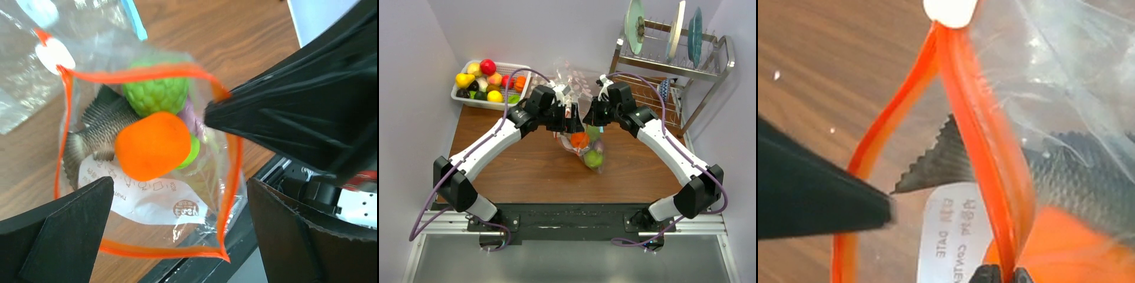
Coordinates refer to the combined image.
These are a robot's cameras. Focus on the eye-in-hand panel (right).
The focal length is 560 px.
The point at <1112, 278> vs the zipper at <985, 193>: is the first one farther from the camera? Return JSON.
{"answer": true}

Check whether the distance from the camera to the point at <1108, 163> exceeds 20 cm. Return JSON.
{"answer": true}

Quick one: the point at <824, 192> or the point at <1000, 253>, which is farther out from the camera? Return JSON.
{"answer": "point at <824, 192>"}

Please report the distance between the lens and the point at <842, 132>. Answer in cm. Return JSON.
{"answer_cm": 49.6}

